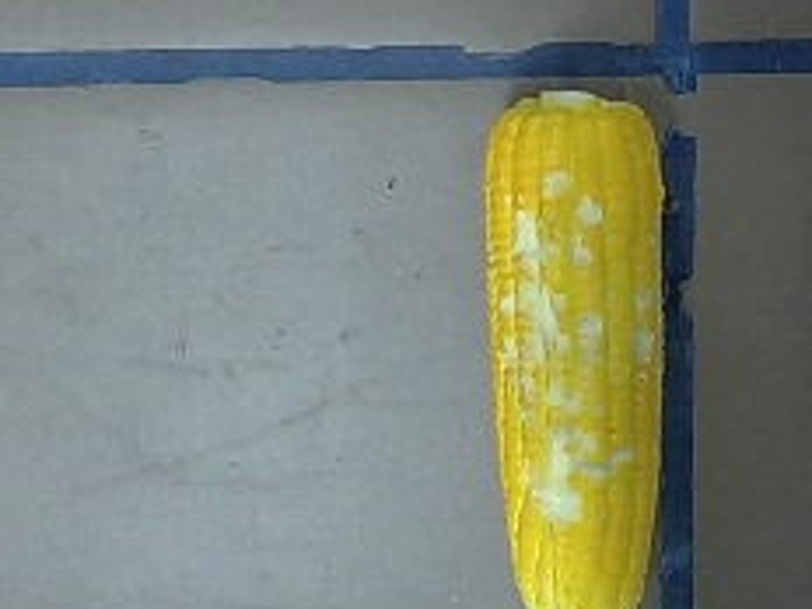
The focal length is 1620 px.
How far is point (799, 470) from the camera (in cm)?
49.9
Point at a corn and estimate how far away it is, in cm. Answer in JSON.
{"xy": [568, 152], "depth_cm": 43.2}
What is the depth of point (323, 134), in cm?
48.0
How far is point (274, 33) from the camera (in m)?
0.475
